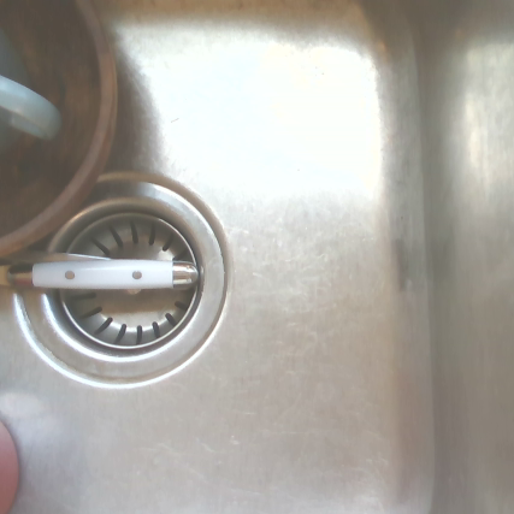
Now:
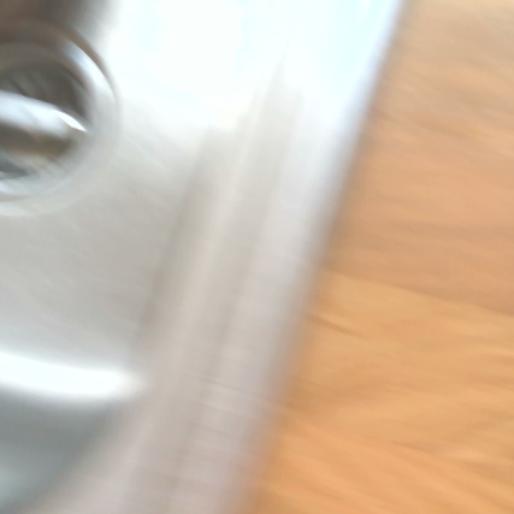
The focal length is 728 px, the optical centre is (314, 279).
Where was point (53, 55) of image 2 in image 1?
[133, 202]
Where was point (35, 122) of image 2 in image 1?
[137, 278]
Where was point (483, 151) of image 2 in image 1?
out of view
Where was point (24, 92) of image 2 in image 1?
[112, 253]
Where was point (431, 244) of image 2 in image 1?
out of view
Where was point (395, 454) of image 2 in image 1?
out of view
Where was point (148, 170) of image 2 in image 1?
[272, 292]
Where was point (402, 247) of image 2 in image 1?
out of view
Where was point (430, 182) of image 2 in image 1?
out of view
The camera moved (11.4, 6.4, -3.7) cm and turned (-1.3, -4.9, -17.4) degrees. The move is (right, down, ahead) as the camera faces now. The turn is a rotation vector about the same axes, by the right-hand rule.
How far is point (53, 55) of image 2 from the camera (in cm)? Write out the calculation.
Same point in image 1: (133, 202)
Lens distortion: small
With the camera's turn undone = (133, 202) rotated by (1.3, 4.9, 17.4) degrees = (230, 146)
Parallax in x = 230 − 53 = 177 px
Pixels from centre = 230 − 314 = -84 px
Depth = (focal length × move right − pixels from centre × move ahead) ÷ parallax = (728 × 11.4 − (-84) × (-3.7)) ÷ 177 = (8299.2 − 310.8) ÷ 177 = 7988.4 ÷ 177 = 45.1 cm
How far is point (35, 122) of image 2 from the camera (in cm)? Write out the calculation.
Same point in image 1: (137, 278)
Lens distortion: small
With the camera's turn undone = (137, 278) rotated by (1.3, 4.9, 17.4) degrees = (211, 219)
Parallax in x = 211 − 35 = 176 px
Pixels from centre = 211 − 314 = -103 px
Depth = (focal length × move right − pixels from centre × move ahead) ÷ parallax = (728 × 11.4 − (-103) × (-3.7)) ÷ 176 = (8299.2 − 381.1) ÷ 176 = 7918.1 ÷ 176 = 45.0 cm
